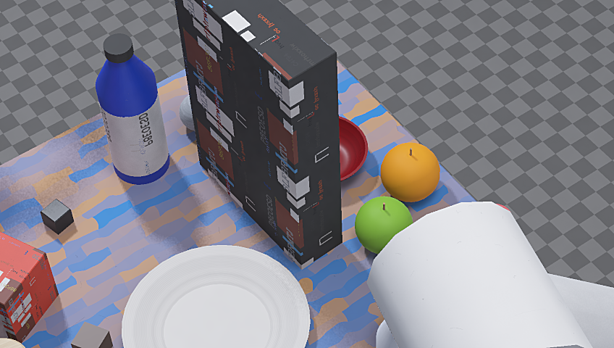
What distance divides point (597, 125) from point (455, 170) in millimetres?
271

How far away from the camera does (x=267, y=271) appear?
59.07 inches

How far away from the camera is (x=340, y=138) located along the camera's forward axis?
5.301ft

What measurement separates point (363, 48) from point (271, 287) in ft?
3.95

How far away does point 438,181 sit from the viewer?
154.8 cm

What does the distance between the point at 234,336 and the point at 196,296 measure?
0.214ft

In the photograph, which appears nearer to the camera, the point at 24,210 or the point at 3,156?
the point at 24,210

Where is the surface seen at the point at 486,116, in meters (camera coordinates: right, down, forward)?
(0.318, -0.102, 2.520)

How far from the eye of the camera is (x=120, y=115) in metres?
1.50

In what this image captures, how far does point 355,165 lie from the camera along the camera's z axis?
158.4cm

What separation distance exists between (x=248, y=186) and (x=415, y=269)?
696mm

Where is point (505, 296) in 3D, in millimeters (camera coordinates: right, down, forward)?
(112, 70, 806)

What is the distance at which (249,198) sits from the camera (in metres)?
1.53

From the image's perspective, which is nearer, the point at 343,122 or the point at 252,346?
the point at 252,346

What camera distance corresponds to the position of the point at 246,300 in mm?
1490

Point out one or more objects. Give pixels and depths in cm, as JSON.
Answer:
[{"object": "bottle", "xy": [132, 114], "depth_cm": 150.2}]

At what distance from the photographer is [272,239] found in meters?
1.54

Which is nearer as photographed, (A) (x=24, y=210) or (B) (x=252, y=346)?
(B) (x=252, y=346)
